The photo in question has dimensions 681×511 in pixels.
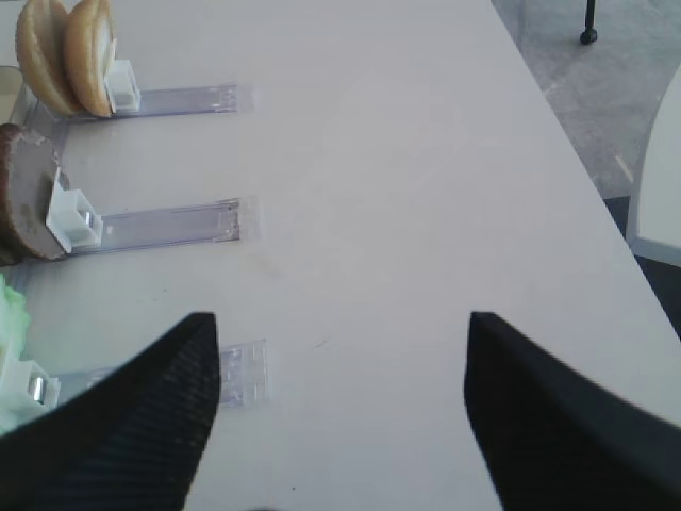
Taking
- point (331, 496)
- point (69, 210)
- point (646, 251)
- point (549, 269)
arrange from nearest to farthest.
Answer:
1. point (331, 496)
2. point (69, 210)
3. point (549, 269)
4. point (646, 251)

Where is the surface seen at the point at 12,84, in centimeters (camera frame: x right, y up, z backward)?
(-30.5, 14.2, -48.1)

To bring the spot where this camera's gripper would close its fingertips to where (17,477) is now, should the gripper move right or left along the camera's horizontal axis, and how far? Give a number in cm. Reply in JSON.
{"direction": "left", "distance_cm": 3.5}

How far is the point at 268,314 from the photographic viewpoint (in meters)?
0.35

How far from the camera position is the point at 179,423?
0.319 ft

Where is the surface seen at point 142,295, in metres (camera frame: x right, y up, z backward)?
(-0.139, -0.039, -0.359)

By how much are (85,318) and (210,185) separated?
0.14 m

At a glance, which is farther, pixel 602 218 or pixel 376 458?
pixel 602 218

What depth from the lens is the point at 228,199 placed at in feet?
1.36

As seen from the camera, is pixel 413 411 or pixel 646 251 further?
pixel 646 251

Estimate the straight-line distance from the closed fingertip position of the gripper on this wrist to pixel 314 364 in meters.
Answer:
0.22

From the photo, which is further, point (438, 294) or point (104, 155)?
point (104, 155)

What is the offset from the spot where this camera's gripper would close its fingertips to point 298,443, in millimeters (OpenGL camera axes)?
(-26, -93, -179)

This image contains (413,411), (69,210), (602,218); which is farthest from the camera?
(602,218)

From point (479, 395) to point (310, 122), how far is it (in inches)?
15.35

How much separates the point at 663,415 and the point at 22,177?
41.6cm

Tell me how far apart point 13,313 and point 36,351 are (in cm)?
4.3

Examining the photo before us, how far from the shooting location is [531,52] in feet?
6.50

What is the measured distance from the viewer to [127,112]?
0.47 metres

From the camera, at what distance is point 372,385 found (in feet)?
1.06

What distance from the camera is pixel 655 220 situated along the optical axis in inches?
18.87

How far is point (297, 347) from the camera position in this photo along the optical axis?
0.34 metres

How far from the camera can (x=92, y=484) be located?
65mm

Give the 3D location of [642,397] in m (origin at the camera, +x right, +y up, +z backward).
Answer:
(0.184, -0.098, -0.323)

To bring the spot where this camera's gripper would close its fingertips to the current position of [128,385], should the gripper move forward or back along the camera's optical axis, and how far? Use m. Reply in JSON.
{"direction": "back", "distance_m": 0.038}

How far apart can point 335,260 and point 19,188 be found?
0.673 ft

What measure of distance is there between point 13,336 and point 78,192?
4.29 inches
